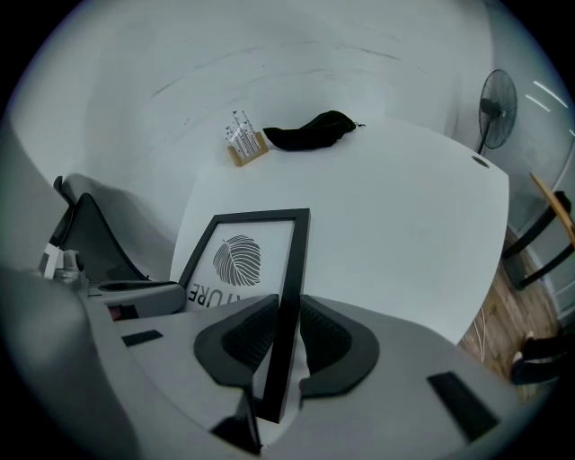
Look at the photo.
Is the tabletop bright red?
No, the tabletop is white.

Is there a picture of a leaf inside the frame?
Yes, a leaf print.

In terms of depth, which comes first from the camera: the spot at 202,170 or the spot at 234,139? Tell me briefly.
The spot at 234,139.

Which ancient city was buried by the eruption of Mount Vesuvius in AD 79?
Pompeii

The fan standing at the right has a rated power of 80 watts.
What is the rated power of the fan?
The fan is rated at 80 watts.

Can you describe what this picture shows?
A gripper reaches over a white table that holds a black-framed leaf print, a soft black item and a small light-brown holder, with a fan standing off to the right.

